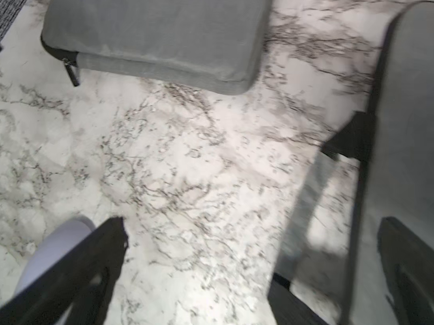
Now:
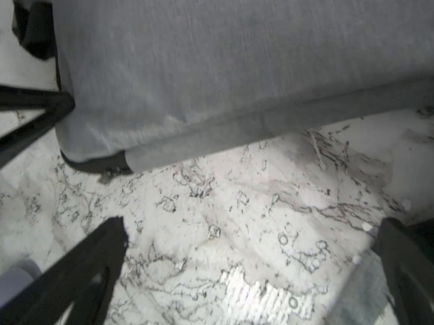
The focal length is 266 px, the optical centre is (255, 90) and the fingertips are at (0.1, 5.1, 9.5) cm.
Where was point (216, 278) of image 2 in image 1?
[230, 191]
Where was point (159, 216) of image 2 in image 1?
[188, 162]
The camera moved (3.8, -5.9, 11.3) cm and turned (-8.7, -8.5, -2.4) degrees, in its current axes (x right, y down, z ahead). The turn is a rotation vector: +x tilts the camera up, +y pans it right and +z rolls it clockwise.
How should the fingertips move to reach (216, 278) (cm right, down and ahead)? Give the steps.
Same point in image 1: (230, 191)
Lens distortion: small
With the camera's turn undone = (230, 191) rotated by (8.7, 8.5, 2.4) degrees = (267, 146)
Parallax in y = 146 - 278 = -132 px
Pixels from centre = 146 - 90 = 56 px
Depth = (focal length * move down - pixels from centre * move ahead) / parallax = (266 * (-5.9) - 56 * 11.3) / (-132) = (-1569.4 - 632.8) / (-132) = -2202.2 / (-132) = 16.7 cm
Right of the camera: about -2.5 cm
Down from the camera: about 11.1 cm
From the fingertips = (right, down, depth) - fingertips = (-2.5, 11.1, 16.7) - (0.1, 5.1, 9.5) = (-2.6, 6.0, 7.2) cm
Between the fingers? no
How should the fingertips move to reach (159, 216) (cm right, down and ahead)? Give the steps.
Same point in image 1: (188, 162)
Lens distortion: small
With the camera's turn undone = (188, 162) rotated by (8.7, 8.5, 2.4) degrees = (228, 117)
Parallax in y = 117 - 216 = -99 px
Pixels from centre = 117 - 90 = 27 px
Depth = (focal length * move down - pixels from centre * move ahead) / parallax = (266 * (-5.9) - 27 * 11.3) / (-99) = (-1569.4 - 305.1) / (-99) = -1874.5 / (-99) = 18.9 cm
Right of the camera: about -6.9 cm
Down from the camera: about 8.4 cm
From the fingertips = (right, down, depth) - fingertips = (-6.9, 8.4, 18.9) - (0.1, 5.1, 9.5) = (-7.0, 3.3, 9.4) cm
Between the fingers? no
